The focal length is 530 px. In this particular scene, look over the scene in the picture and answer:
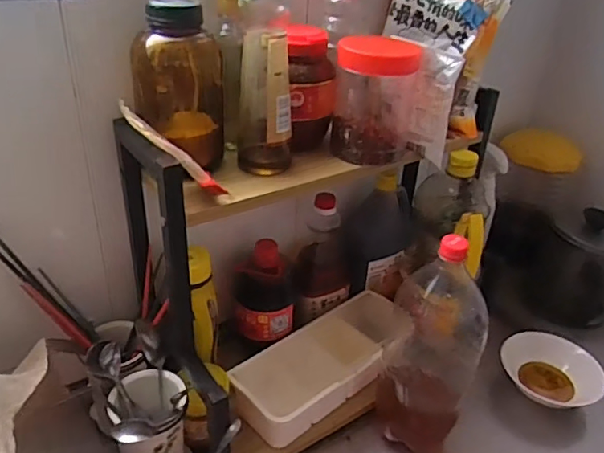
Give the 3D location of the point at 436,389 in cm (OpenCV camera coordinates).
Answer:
(17.1, 20.7, 67.9)

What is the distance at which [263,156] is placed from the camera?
61.8cm

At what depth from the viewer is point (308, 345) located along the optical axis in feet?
2.54

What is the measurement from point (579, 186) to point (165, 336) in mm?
781

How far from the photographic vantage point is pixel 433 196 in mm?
782

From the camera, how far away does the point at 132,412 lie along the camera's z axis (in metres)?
0.62

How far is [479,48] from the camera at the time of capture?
0.71 m

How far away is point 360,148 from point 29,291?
1.371 feet

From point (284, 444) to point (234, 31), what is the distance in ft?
1.68

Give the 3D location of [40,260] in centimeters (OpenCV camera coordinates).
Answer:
(-32.0, 4.2, 65.2)

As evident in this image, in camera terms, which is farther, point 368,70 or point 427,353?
point 427,353

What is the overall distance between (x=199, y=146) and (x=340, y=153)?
0.568 feet

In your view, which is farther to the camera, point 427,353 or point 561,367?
point 561,367

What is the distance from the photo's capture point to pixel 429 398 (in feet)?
2.24

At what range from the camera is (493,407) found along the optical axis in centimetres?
85.8

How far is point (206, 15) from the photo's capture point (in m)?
0.60

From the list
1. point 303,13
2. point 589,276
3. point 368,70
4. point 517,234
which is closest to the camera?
point 368,70

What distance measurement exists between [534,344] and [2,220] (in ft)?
2.51

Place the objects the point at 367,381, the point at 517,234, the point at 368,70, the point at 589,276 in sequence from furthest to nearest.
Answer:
the point at 517,234 > the point at 589,276 > the point at 367,381 > the point at 368,70

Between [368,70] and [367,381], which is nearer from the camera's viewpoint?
[368,70]

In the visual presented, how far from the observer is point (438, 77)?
633 millimetres

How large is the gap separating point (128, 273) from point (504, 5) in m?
0.60

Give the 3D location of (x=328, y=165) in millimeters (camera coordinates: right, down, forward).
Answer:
(31, -73, 638)
